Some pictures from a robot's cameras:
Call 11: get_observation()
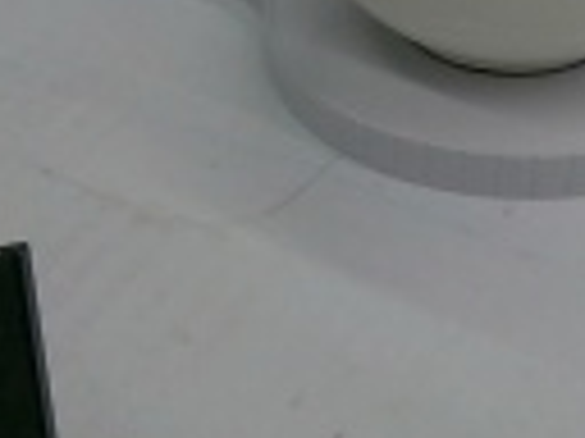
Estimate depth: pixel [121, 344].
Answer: 9.9 inches
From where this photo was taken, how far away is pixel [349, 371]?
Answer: 9.4 inches
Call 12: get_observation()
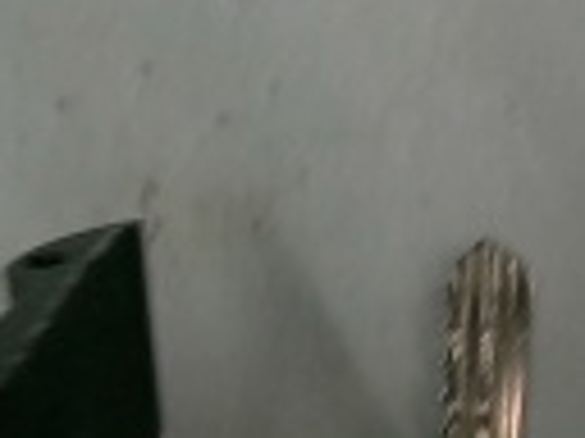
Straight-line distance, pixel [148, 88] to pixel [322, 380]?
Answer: 1.7 inches
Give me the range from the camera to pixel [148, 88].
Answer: 5.0 inches
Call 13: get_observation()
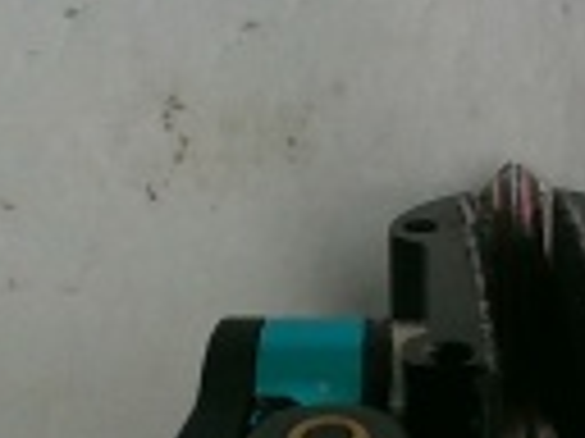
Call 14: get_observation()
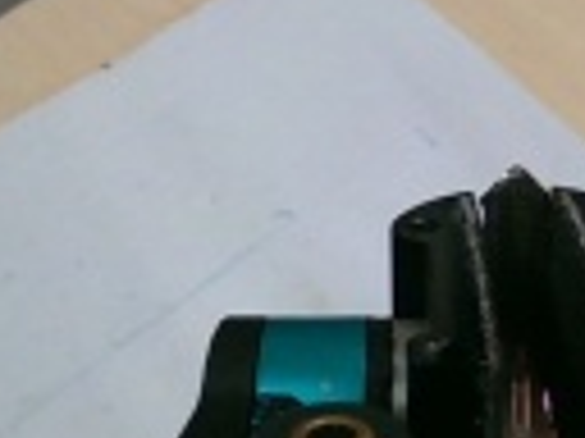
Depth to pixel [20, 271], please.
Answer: 17.2 inches
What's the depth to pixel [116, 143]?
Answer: 18.2 inches
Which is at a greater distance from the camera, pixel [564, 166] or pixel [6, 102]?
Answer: pixel [6, 102]
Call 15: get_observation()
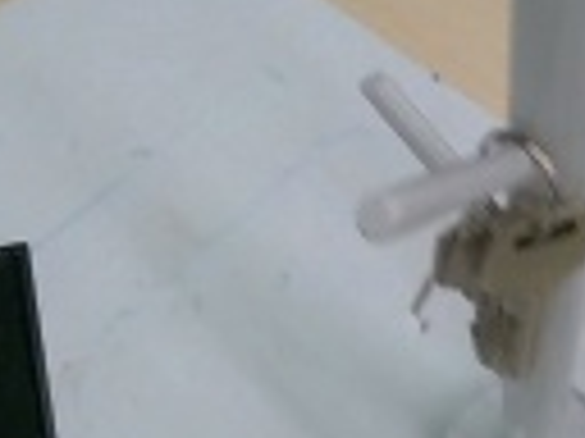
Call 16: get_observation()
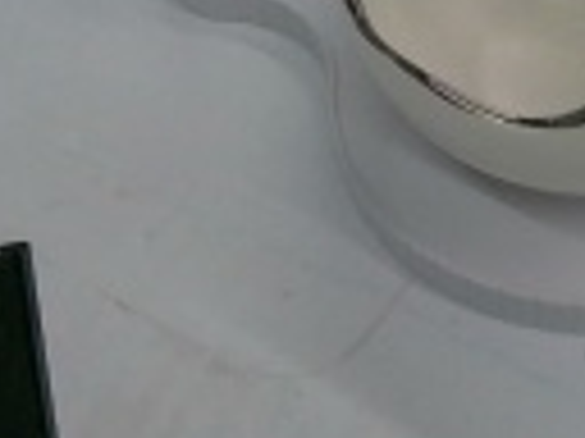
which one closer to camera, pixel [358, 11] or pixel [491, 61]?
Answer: pixel [358, 11]
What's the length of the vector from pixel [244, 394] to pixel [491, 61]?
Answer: 4.8 inches
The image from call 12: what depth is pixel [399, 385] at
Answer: 4.7 inches
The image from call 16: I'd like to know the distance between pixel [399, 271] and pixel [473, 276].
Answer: 1.1 inches
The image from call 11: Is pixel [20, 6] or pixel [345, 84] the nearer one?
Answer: pixel [345, 84]
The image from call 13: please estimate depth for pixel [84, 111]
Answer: 4.6 inches
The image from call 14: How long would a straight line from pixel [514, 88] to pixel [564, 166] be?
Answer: 1.9 inches
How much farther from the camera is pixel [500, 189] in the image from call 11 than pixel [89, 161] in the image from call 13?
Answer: 6.3 inches
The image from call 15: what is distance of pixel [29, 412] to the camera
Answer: 3.6 inches
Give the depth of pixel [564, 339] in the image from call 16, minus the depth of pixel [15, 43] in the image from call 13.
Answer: 5.7 inches
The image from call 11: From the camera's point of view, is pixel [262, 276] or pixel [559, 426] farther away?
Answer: pixel [262, 276]
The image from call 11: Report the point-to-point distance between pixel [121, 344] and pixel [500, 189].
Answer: 4.4 inches
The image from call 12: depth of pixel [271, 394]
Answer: 4.8 inches
